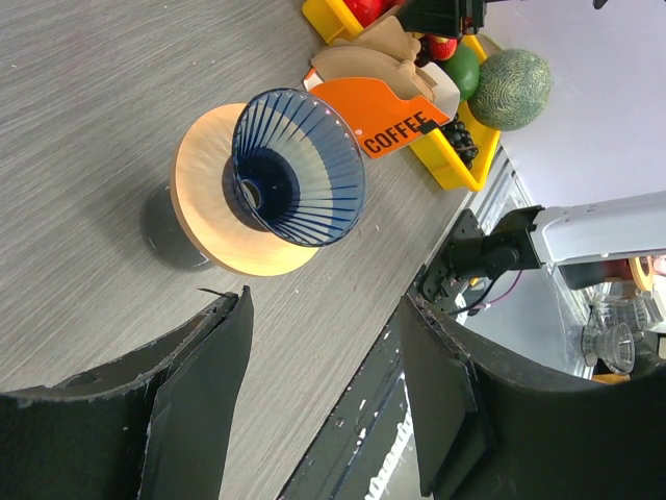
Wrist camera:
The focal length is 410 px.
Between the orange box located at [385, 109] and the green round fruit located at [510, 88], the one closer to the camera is the orange box.
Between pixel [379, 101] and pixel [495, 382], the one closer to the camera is pixel [495, 382].
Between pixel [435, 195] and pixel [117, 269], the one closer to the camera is pixel [117, 269].
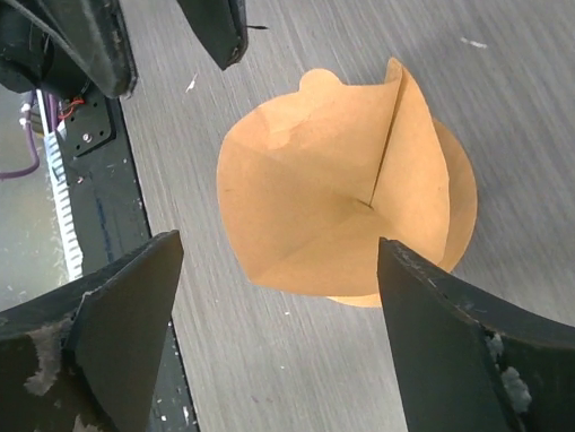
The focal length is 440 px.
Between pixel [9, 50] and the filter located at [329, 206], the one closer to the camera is the filter located at [329, 206].
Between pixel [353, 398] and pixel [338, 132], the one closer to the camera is pixel [338, 132].
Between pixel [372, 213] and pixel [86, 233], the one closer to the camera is pixel [372, 213].
